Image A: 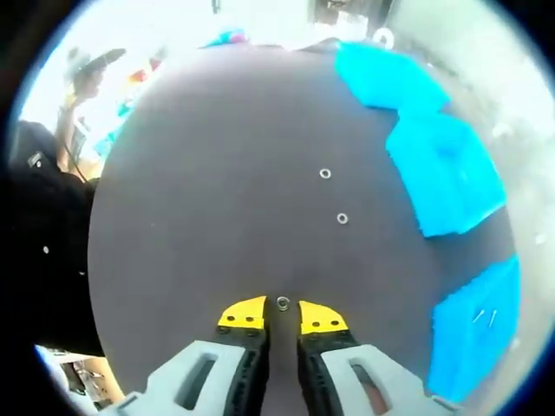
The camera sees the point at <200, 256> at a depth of thirteen centimetres.
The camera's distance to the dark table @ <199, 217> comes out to fourteen centimetres.
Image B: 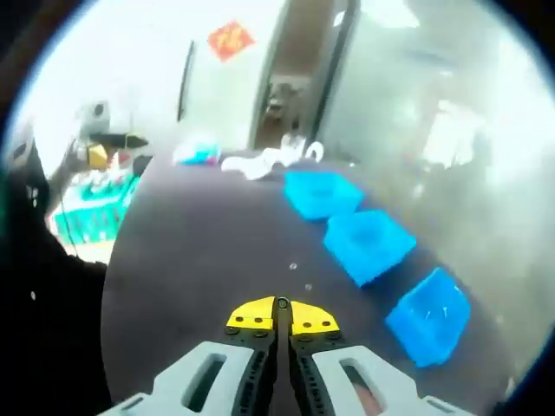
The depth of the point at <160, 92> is one hundred four centimetres.
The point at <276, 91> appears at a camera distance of one hundred thirty-two centimetres.
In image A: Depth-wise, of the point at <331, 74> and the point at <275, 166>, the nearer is the point at <275, 166>.
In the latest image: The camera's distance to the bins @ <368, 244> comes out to thirty-five centimetres.
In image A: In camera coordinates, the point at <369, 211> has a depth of fourteen centimetres.
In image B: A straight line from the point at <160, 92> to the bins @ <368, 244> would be one hundred eighty-three centimetres long.
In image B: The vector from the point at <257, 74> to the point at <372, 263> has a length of one hundred sixty-seven centimetres.
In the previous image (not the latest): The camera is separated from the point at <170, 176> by fifteen centimetres.
